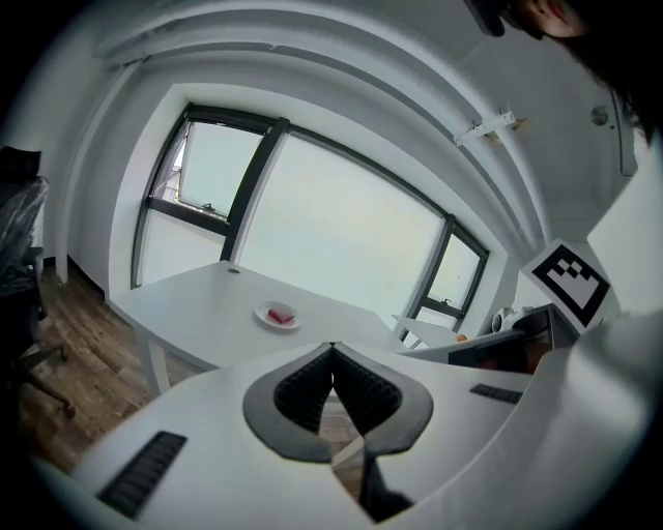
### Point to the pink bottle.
I can't answer that: there isn't a pink bottle in the photo.

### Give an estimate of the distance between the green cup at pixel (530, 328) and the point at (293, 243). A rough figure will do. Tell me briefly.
I don't see a green cup.

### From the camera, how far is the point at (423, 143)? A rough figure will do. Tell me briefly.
Close to 31 in.

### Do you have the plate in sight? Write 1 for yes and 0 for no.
1

